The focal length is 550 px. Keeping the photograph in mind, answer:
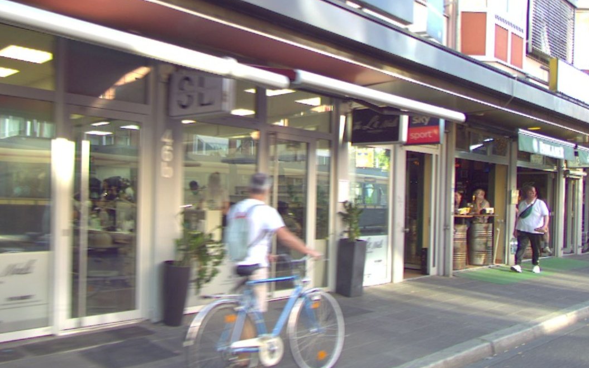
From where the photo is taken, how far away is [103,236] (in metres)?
7.89

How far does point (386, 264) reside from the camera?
963 cm

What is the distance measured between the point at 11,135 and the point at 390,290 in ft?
19.7

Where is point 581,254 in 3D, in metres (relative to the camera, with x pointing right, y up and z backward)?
(7.44, -1.83, -16.20)

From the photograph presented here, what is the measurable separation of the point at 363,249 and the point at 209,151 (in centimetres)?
580

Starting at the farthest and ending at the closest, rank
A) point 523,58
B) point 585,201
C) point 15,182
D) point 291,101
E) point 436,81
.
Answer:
point 585,201, point 523,58, point 291,101, point 436,81, point 15,182

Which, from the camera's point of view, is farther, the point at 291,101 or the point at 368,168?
the point at 291,101

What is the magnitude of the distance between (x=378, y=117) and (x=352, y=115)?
0.57 metres

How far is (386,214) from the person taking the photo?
975 cm

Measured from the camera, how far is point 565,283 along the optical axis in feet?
35.3

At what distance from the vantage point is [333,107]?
27.9 feet

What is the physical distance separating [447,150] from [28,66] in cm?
793

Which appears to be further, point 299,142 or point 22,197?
point 299,142

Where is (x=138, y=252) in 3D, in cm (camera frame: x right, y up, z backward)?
(-169, -72, -581)

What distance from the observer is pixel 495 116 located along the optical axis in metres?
12.3

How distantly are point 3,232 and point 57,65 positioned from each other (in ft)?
5.25

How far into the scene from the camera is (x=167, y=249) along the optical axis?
6.04m

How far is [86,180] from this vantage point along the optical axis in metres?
5.27

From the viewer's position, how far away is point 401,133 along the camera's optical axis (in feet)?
32.2

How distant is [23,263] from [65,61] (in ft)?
6.31

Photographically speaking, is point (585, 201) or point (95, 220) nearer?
point (95, 220)

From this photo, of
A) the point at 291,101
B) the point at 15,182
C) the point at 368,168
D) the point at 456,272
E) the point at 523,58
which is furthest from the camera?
the point at 523,58

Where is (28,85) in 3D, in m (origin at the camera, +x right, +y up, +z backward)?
(-2.48, 0.90, -4.88)
